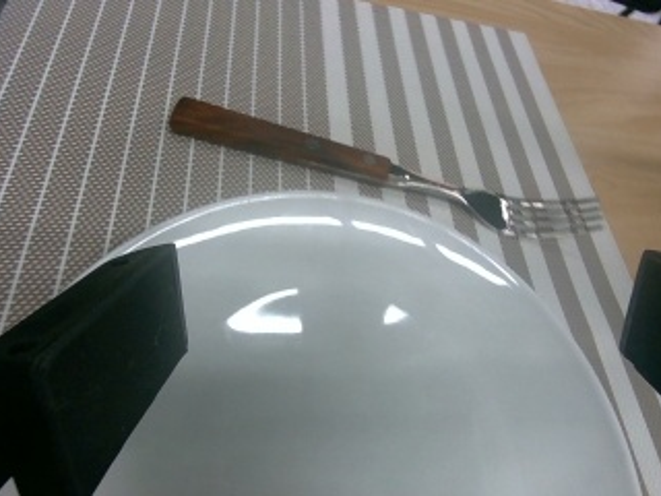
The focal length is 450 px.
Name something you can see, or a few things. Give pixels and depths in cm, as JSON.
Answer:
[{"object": "plate", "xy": [368, 404], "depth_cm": 15.7}, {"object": "wooden-handled fork", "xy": [337, 158], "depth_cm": 20.5}]

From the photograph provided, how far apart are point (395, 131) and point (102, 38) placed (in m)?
0.151

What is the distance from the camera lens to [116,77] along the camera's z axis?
214mm

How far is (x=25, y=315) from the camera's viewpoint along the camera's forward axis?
0.155 metres

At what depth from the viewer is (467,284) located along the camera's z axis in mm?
179

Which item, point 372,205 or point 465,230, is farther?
point 465,230

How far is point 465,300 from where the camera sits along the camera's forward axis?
0.178m

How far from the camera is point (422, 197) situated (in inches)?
8.45

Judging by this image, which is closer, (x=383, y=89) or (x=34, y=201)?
(x=34, y=201)

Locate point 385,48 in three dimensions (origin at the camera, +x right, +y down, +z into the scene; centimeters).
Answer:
(3.3, -12.0, 26.8)

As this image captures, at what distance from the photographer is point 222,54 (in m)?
0.236

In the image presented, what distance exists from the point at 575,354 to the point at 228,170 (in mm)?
161

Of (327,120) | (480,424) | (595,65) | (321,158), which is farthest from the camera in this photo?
(595,65)

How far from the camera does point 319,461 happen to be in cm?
14.5

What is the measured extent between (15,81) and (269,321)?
6.10 inches

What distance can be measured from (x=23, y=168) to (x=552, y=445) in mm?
226

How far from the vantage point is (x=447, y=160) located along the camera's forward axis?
0.231m

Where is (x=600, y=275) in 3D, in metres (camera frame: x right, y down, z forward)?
(0.134, 0.014, 0.212)
